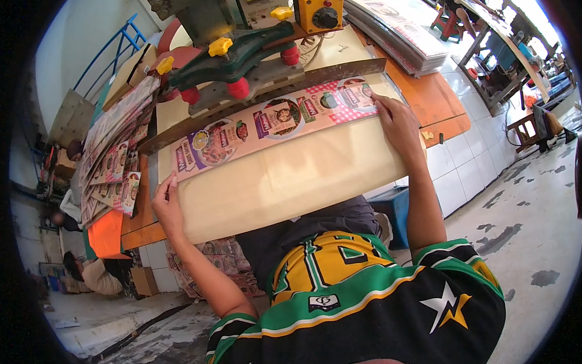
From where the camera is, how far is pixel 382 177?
0.380 metres

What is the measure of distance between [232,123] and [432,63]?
0.561 metres

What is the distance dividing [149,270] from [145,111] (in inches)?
63.52

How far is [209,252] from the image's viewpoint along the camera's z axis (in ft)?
3.189

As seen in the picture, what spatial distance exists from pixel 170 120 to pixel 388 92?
63.0 centimetres

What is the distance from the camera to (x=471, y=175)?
1058 millimetres

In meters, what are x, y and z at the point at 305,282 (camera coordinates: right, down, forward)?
(0.026, 0.193, 0.329)

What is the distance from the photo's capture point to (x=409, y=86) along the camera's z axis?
15.83 inches

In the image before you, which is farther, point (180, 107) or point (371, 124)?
point (180, 107)

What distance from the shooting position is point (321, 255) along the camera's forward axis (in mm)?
366

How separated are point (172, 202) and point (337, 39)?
62.1 cm

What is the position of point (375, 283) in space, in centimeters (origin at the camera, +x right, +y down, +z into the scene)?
(12.1, 15.0, 22.9)

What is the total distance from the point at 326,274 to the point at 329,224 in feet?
0.573

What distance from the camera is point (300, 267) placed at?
367mm

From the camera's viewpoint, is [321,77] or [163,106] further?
[163,106]

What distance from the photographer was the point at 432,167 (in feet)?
3.711

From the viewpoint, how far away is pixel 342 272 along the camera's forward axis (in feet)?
1.044

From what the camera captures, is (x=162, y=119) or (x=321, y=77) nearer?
(x=321, y=77)

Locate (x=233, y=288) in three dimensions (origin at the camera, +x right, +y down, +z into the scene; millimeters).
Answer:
(-137, 249, 382)

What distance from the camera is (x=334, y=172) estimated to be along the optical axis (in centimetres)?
37.7

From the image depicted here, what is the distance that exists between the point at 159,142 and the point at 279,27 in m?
0.419
